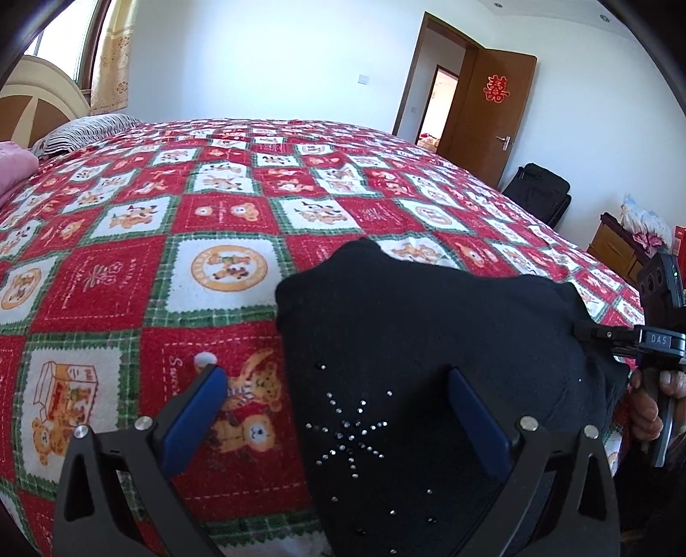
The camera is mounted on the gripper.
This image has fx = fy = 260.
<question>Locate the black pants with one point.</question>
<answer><429, 351></answer>
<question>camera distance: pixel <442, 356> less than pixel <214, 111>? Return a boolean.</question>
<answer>True</answer>
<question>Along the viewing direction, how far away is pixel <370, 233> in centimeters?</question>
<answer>~25.6 centimeters.</answer>
